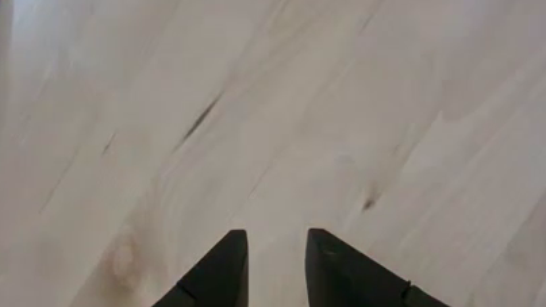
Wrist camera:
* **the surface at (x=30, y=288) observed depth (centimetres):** 21.4
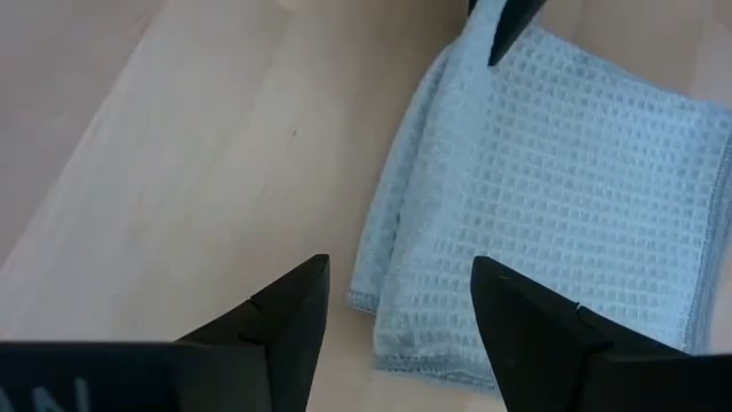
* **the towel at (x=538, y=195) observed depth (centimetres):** 17.9
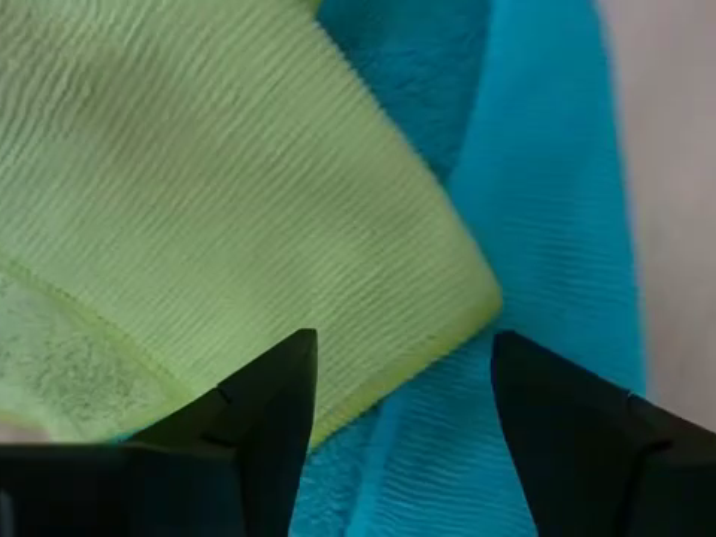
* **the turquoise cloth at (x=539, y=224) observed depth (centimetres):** 11.2
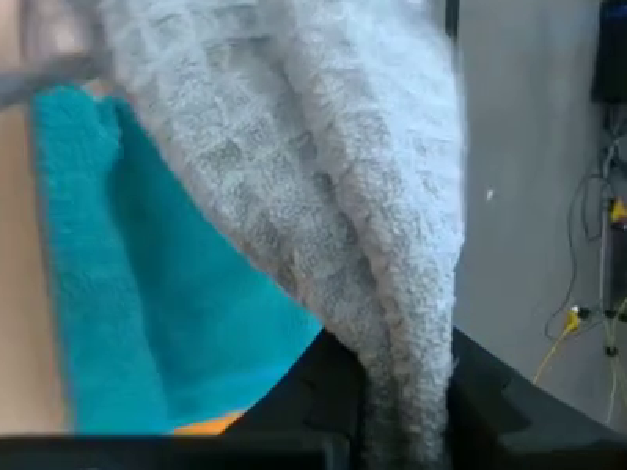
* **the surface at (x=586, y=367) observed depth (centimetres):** 282.3
